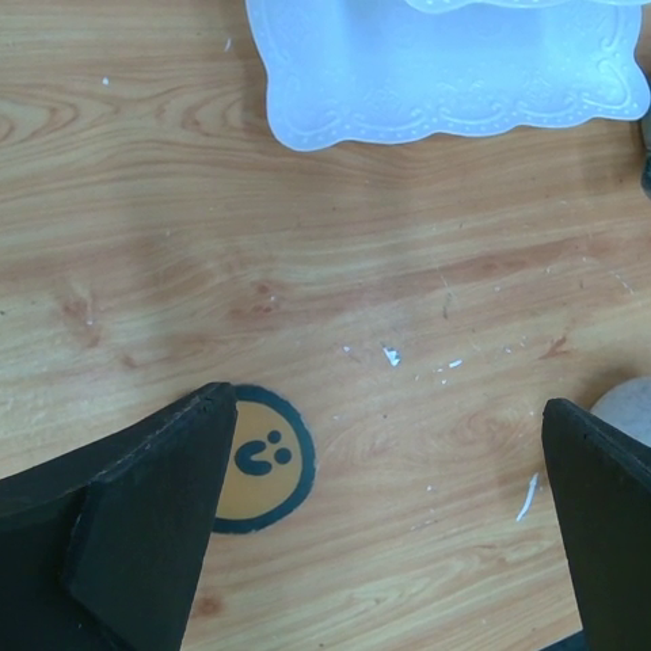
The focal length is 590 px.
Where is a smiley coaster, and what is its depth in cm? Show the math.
Pixel: (270, 478)
Edges: (259, 529), (280, 396)
Span in pixels = √((280 − 259)² + (529 − 396)²) = 135 px
Actual span ≈ 7.5 cm
Depth = focal length × actual span ÷ span in pixels = 590 × 7.5 ÷ 135 = 32.8 cm
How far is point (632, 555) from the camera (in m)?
0.092
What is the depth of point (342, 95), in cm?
31.6
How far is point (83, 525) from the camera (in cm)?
7.7
